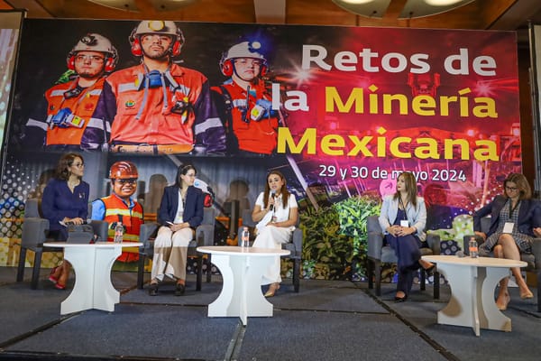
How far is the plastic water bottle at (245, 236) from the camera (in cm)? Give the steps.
Opposite edges: (245, 226), (244, 247)
Actual size: about 16.5 cm
Apparent size = sqrt((245 - 244)^2 + (247 - 226)^2) = 21 px
Focal length: about 410 px
Distance = focal length * actual size / apparent size = 410 * 16.5 / 21 = 322.1 cm
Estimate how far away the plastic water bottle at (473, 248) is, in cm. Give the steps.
Opposite edges: (472, 236), (474, 257)
Actual size: about 15.8 cm
Apparent size = sqrt((474 - 472)^2 + (257 - 236)^2) = 21 px
Distance = focal length * actual size / apparent size = 410 * 15.8 / 21 = 308.5 cm
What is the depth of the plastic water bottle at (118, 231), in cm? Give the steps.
Opposite edges: (120, 222), (118, 242)
Actual size: about 16.9 cm
Apparent size = sqrt((120 - 118)^2 + (242 - 222)^2) = 20 px
Distance = focal length * actual size / apparent size = 410 * 16.9 / 20 = 346.4 cm
